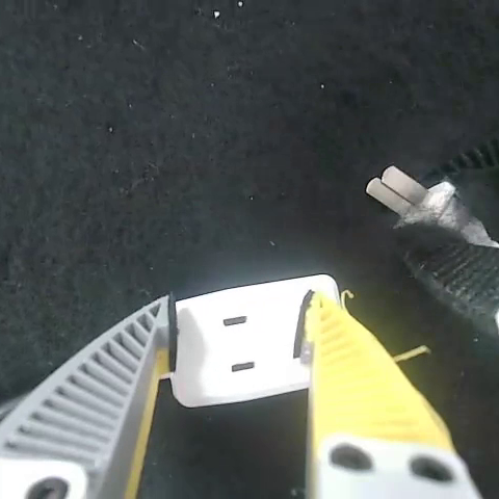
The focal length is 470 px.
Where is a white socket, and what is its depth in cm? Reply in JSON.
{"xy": [242, 353], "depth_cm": 12.3}
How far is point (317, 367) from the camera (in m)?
0.094
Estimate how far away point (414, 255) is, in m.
0.138
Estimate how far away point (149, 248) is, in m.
0.141
